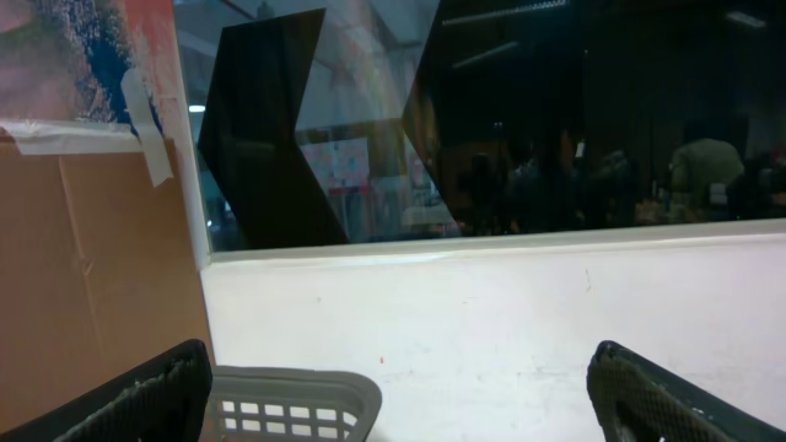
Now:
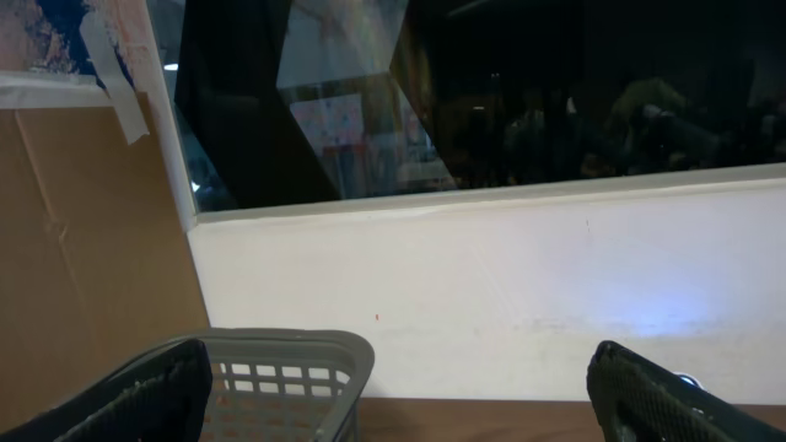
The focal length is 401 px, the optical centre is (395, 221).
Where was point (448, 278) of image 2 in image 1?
[452, 322]
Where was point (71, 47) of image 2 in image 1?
[112, 99]
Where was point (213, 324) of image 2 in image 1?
[221, 364]
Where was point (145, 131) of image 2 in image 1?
[169, 175]
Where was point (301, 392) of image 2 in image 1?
[308, 433]
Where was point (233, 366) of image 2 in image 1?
[242, 405]
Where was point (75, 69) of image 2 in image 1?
[113, 118]
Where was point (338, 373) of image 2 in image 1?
[345, 415]
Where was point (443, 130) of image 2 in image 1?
[450, 181]
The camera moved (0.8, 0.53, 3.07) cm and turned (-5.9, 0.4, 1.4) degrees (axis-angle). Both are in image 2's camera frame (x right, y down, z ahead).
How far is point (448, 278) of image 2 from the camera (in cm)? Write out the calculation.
Match in image 1: (452, 322)
Lens distortion: small
Corrected for the turn = (452, 322) rotated by (5.9, -0.4, -1.4) degrees = (450, 278)
Disparity in x = 450 - 448 = 2 px, too small to triangulate
Estimated depth ≈ 66.7 cm
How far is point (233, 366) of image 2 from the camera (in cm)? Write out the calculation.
Match in image 1: (242, 405)
Lens distortion: small
Corrected for the turn = (242, 405) rotated by (5.9, -0.4, -1.4) degrees = (249, 361)
Disparity in x = 249 - 233 = 16 px
Pixels from centre = 249 - 395 = -146 px
Depth = (focal length × move right - pixels from centre × move ahead) / disparity = (401 × 0.8 - (-146) × 3.07) / 16 = (320.8 - (-448.22)) / 16 = 769.02 / 16 = 48.1 cm
